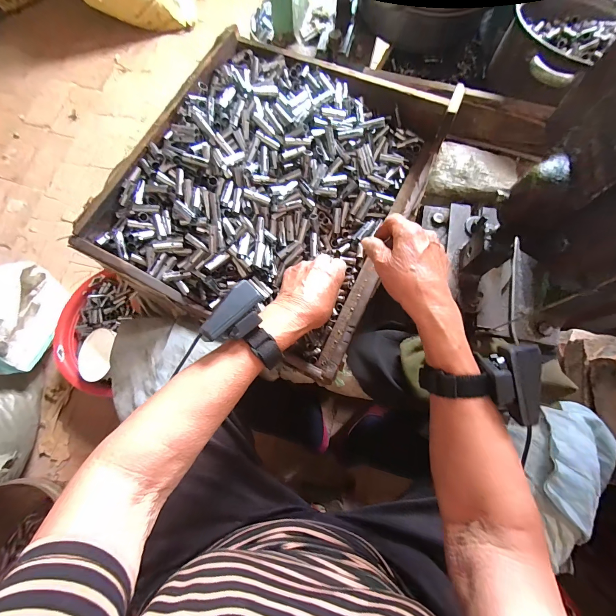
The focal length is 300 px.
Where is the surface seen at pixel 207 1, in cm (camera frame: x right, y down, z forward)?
(-46.8, -142.8, 139.0)

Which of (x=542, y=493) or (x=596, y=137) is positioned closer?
(x=596, y=137)

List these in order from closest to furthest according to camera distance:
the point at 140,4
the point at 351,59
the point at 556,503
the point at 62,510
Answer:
1. the point at 62,510
2. the point at 556,503
3. the point at 351,59
4. the point at 140,4

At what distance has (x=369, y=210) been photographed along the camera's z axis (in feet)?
1.523

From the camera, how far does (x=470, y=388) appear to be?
10.86 inches

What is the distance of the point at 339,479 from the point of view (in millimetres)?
769

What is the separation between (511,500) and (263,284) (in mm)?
368

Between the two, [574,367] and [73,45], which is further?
[73,45]

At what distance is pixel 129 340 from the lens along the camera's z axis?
44.0 centimetres

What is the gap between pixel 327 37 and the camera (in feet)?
2.043

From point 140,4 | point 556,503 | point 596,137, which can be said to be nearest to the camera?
point 596,137

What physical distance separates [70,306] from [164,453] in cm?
79.2

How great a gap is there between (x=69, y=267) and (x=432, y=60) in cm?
120.8

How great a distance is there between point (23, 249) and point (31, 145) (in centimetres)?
43.9

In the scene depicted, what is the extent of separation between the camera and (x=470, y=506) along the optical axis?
275mm

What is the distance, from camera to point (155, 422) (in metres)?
0.257

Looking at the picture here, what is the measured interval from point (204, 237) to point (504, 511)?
0.453 meters

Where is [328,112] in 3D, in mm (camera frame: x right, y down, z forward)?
(30, -290, 441)

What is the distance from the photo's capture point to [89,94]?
123.7 cm

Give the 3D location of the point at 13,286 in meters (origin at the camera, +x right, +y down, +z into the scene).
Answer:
(-0.745, -0.054, 0.754)

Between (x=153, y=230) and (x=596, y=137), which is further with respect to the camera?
(x=153, y=230)

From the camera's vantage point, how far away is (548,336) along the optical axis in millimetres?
443

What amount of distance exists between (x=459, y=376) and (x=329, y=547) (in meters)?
0.241
